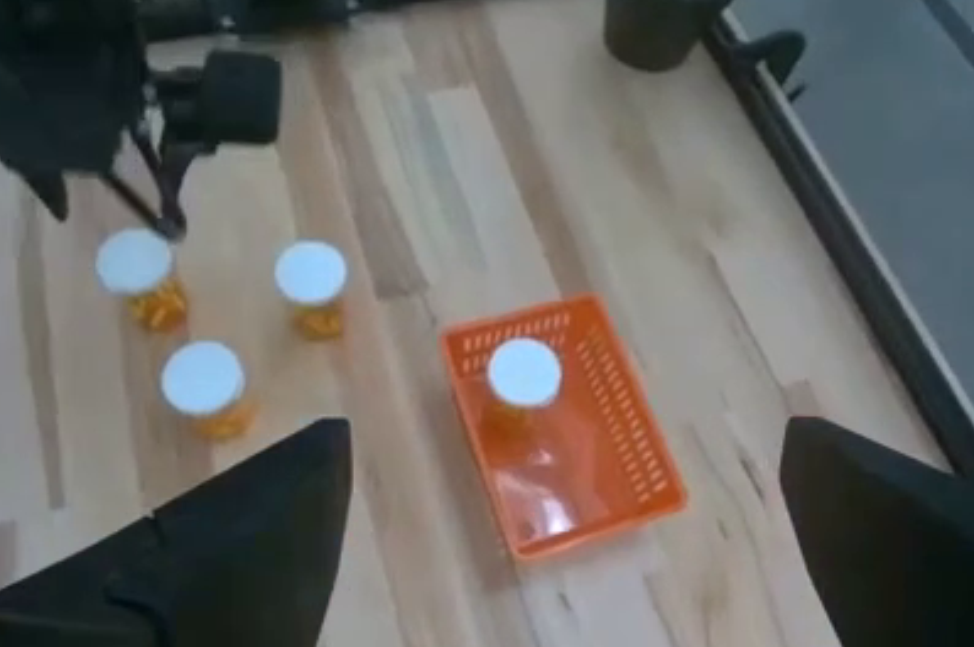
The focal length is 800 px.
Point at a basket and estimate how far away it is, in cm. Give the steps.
Location: (602, 466)
Edges: (524, 310), (600, 536)
Apparent span = sqrt((600 - 524)**2 + (536 - 310)**2) = 238 px
Real span ~ 15.2 cm
Distance = focal length * real span / apparent span = 800 * 15.2 / 238 = 51.1 cm
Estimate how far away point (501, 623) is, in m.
0.484
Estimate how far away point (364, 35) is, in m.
0.699
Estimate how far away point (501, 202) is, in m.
0.631
